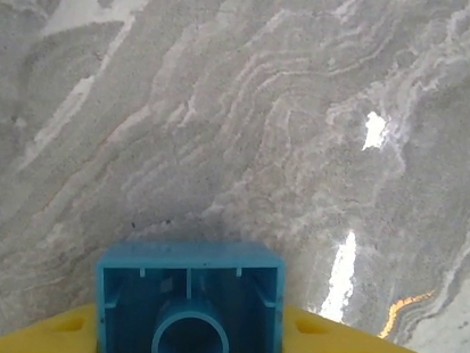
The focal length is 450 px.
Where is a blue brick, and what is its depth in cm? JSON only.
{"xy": [190, 311], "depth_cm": 7.5}
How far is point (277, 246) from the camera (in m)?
0.099
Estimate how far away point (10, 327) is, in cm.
9.6
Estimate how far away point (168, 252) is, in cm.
8.2
